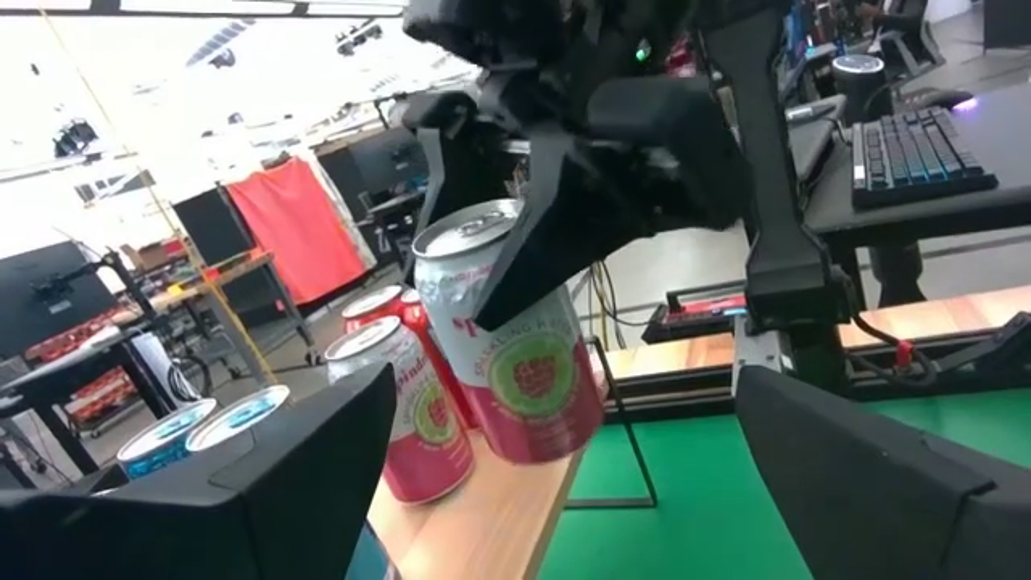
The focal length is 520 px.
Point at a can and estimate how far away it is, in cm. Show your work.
Pixel: (521, 364)
Edges: (458, 211), (561, 456)
Apparent span = √((561 − 458)² + (456 − 211)²) = 266 px
True span ≈ 13.2 cm
Depth = focal length × true span ÷ apparent span = 520 × 13.2 ÷ 266 = 25.8 cm
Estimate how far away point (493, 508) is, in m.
0.333
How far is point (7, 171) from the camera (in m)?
4.053
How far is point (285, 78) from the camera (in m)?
4.902
